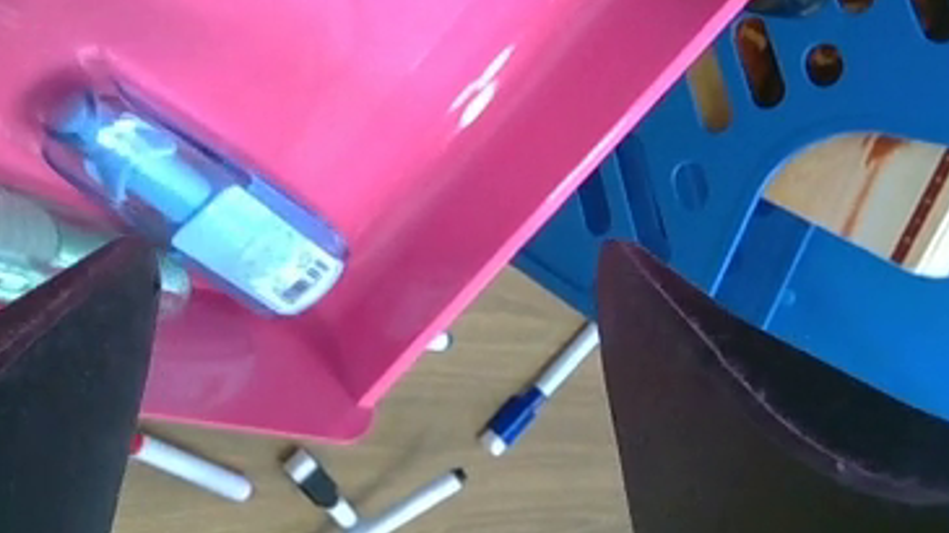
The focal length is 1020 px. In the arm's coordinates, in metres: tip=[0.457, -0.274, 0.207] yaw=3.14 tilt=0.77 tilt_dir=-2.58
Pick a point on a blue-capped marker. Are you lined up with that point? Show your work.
Blue-capped marker: at (510, 419)
Where the gripper would land, going straight down: (155, 100)
Error right in the image ≈ 0.211 m
Error up in the image ≈ -0.289 m
Image right, in the arm's axes = (cos(yaw), sin(yaw)) = (cos(3.14), sin(3.14)) = (-1.000, 0.002)
Image up, in the arm's axes = (-sin(yaw), cos(yaw)) = (-0.002, -1.000)
Move = error right × image right + error up × image up = 0.211 × (-1.000, 0.002) + (-0.289) × (-0.002, -1.000) = (-0.210, 0.289) m
Target = tip + move = (0.457, -0.274) + (-0.210, 0.289) = (0.247, 0.015) m
Length of the move = √((-0.210)² + 0.289²) = 0.357 m
Lined up (within 0.02 m)? 0.357 ≥ 0.02, so no
